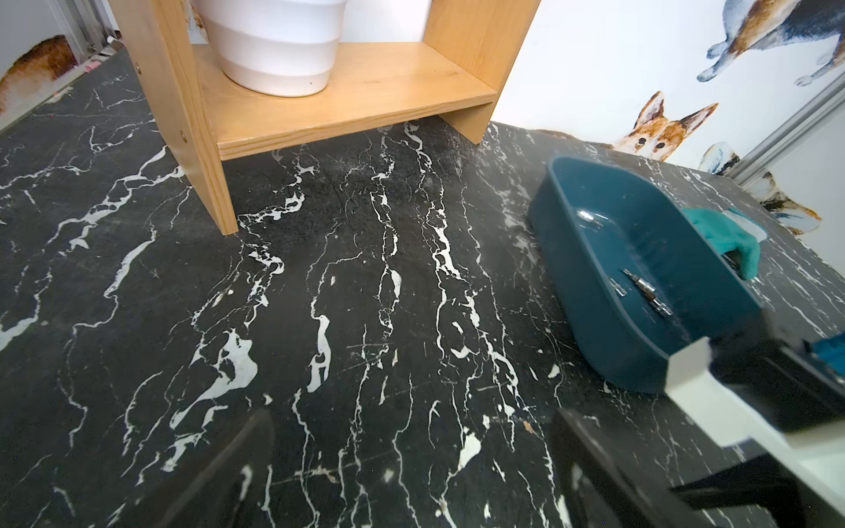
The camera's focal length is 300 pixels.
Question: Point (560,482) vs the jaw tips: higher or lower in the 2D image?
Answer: Point (560,482) is lower in the 2D image.

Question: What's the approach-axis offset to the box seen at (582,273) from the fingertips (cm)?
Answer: Approximately 15.8 centimeters.

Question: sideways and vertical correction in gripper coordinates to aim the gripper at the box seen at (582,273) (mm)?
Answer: The gripper should go 145 millimeters to the right and 38 millimeters down.

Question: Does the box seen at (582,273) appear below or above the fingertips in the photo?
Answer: The box seen at (582,273) appears above the fingertips in the photo.

